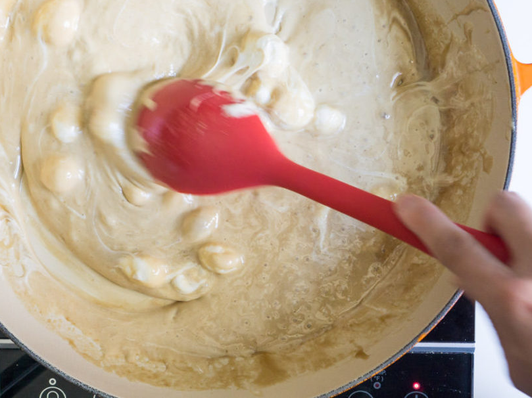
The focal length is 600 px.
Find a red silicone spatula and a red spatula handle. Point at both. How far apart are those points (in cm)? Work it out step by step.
Red silicone spatula: pixel (247, 157), depth ≈ 34.3 cm
Red spatula handle: pixel (365, 205), depth ≈ 29.4 cm
Gap in the image plane ≈ 6.0 cm
Depth gap = 34.3 - 29.4 = 4.9 cm
Total distance = √(gap in the image plane² + depth gap²) = √(6.0² + 4.9²) = 7.7 cm
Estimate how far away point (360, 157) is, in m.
0.400
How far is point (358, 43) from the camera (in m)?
0.393
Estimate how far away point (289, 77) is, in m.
0.386
